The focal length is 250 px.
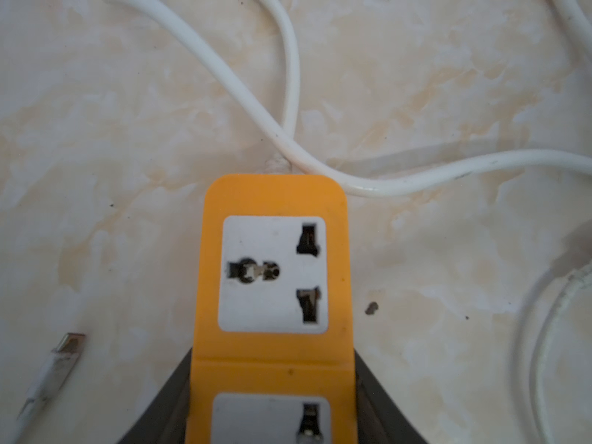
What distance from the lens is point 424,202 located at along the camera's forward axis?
0.13 meters

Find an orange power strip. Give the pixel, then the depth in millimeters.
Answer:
[273, 269], 72 millimeters

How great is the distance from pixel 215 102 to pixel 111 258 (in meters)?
0.09

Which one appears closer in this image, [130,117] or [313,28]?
[130,117]

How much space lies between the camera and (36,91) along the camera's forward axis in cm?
12.1

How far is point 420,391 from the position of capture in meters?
0.11

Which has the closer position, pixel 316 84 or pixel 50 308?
pixel 50 308

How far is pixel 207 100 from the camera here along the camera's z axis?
0.13m

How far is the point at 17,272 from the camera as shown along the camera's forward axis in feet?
0.33

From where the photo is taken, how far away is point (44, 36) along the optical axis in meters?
0.13

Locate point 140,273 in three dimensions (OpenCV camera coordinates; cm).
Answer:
(-7.1, 2.2, 10.8)

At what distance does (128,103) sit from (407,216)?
0.16 meters

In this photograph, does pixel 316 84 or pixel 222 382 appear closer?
pixel 222 382

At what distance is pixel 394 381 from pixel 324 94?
0.14 m

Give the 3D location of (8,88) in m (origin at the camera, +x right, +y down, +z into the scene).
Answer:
(-0.157, -0.068, 0.119)

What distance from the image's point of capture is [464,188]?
0.14m

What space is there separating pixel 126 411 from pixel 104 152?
11.1 centimetres

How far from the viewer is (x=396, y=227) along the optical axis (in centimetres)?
12.7
